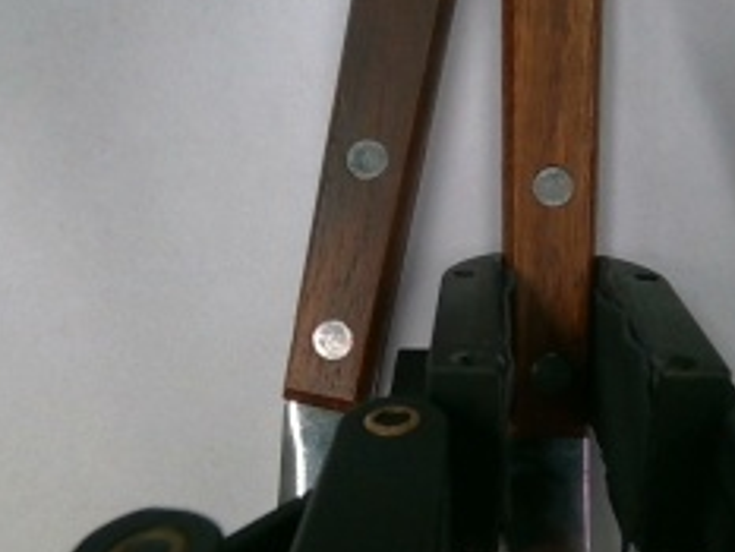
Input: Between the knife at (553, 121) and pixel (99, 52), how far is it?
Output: roughly 7.5 cm
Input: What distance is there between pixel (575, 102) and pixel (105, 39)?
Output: roughly 7.7 cm
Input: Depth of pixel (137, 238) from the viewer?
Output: roughly 11.5 cm
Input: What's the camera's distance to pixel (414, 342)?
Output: roughly 10.5 cm
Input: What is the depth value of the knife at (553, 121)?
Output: roughly 8.2 cm
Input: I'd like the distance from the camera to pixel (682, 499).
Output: roughly 6.4 cm
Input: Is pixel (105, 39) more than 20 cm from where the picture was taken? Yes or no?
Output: no
